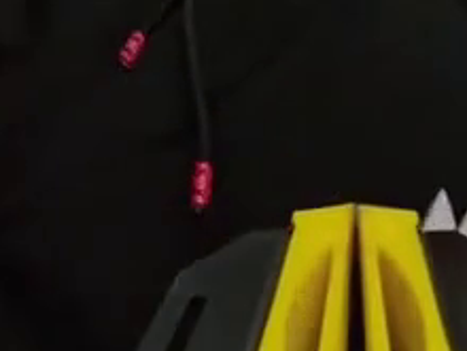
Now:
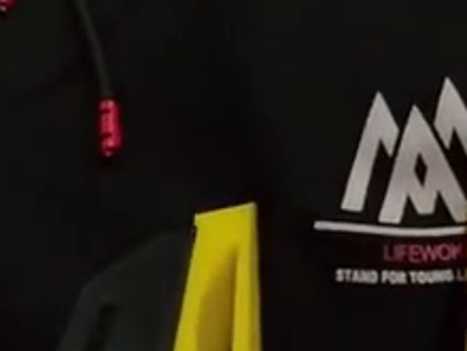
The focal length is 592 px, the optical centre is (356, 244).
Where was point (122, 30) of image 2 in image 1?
[227, 103]
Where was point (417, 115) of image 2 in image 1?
out of view
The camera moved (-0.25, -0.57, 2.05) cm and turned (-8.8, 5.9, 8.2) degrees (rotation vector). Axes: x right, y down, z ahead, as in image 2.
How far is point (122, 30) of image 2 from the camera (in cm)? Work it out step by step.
In image 1: (227, 103)
Lens distortion: too large to triangulate
Depth by eye: about 16.7 cm
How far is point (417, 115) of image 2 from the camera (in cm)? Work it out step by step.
In image 1: out of view, so can't triangulate
Depth by eye: about 14.5 cm
